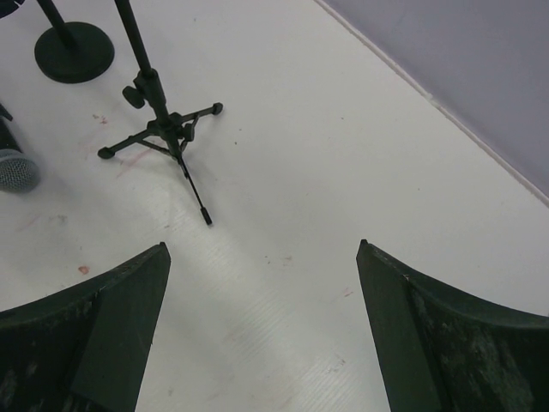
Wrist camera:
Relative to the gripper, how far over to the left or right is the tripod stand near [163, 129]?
0.12 meters to the left or so.

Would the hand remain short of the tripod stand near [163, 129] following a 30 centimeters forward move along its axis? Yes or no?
no

